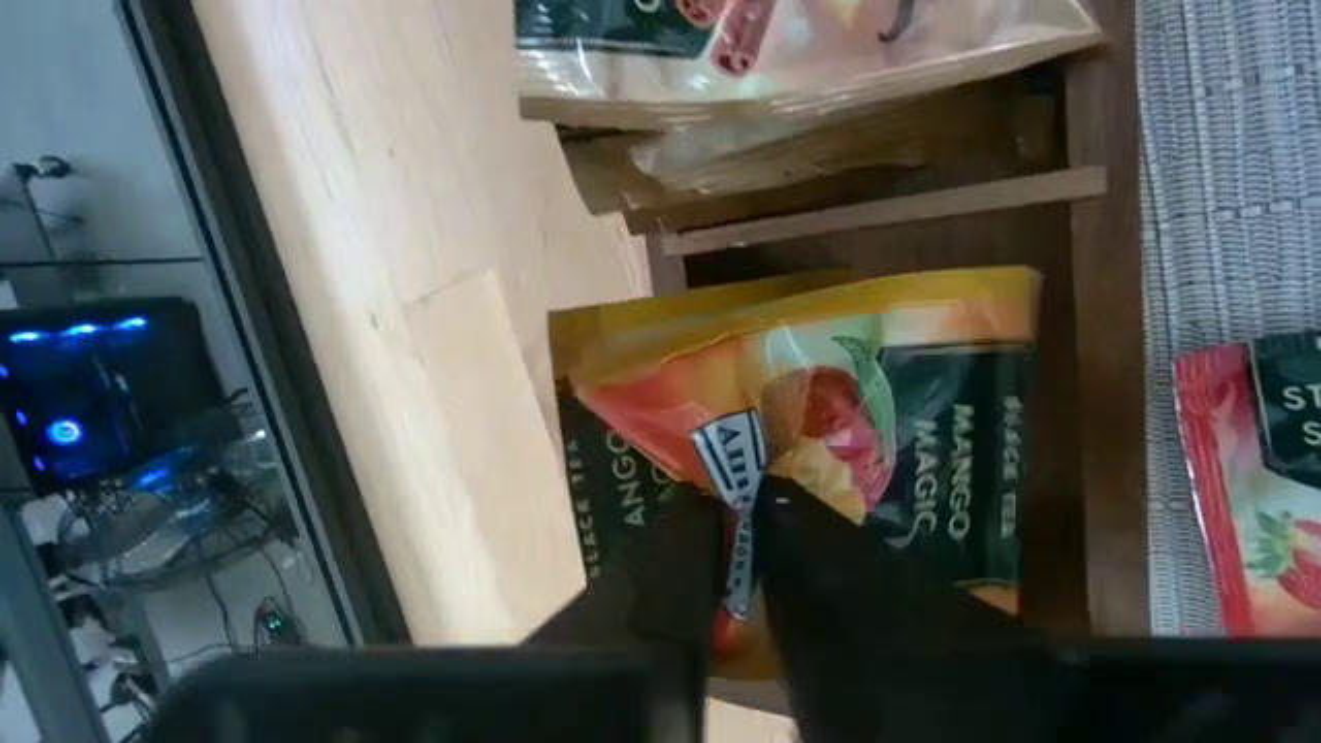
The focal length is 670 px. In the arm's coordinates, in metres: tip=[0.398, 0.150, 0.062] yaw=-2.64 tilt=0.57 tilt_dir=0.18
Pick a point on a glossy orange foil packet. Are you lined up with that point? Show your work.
Glossy orange foil packet: at (828, 465)
Where the gripper would land: (848, 414)
Offset right in the picture ≈ 0.015 m, ignoring height (the point only appears left of the landing spot because of the viewpoint)
Offset up in the picture ≈ 0.007 m, ignoring height (the point only appears below the landing spot because of the viewpoint)
Picture right, in the arm's axes = (cos(yaw), sin(yaw)) = (cos(-2.64), sin(-2.64)) = (-0.877, -0.481)
Picture up, in the arm's axes = (-sin(yaw), cos(yaw)) = (0.481, -0.877)
Move = offset right × picture right + offset up × picture up = 0.015 × (-0.877, -0.481) + 0.007 × (0.481, -0.877) = (-0.010, -0.013) m
New position = tip + move = (0.398, 0.150) + (-0.010, -0.013) = (0.388, 0.137) m
Distance to move = √((-0.010)² + (-0.013)²) = 0.016 m
Lined up (within 0.02 m)? 0.016 < 0.02, so yes
